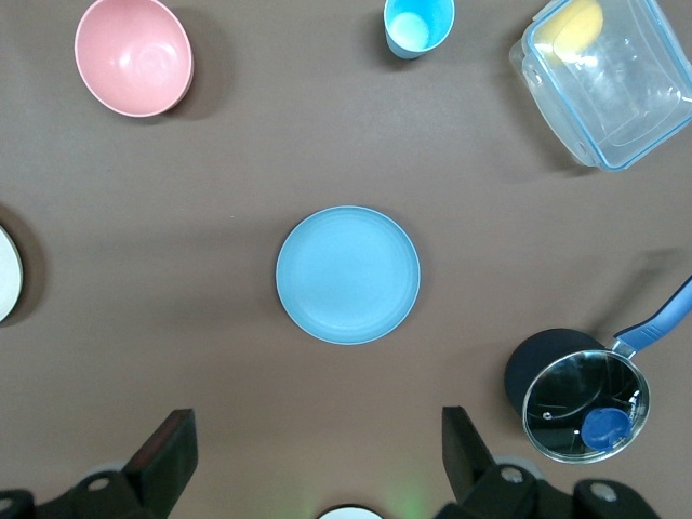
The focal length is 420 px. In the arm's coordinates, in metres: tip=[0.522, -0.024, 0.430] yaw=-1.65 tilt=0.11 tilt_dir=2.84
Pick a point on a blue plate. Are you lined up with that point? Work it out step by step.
Blue plate: at (347, 275)
Where the gripper would land: (345, 234)
Gap right in the picture ≈ 0.003 m
Gap up in the picture ≈ -0.059 m
Picture right, in the arm's axes = (cos(yaw), sin(yaw)) = (cos(-1.65), sin(-1.65)) = (-0.079, -0.997)
Picture up, in the arm's axes = (-sin(yaw), cos(yaw)) = (0.997, -0.079)
Move = gap right * picture right + gap up * picture up = 0.003 * (-0.079, -0.997) + (-0.059) * (0.997, -0.079) = (-0.059, 0.002) m
Target = tip + move = (0.522, -0.024) + (-0.059, 0.002) = (0.463, -0.022) m
Distance to move = sqrt((-0.059)^2 + 0.002^2) = 0.059 m
Lined up (within 0.02 m)? 0.059 >= 0.02, so no
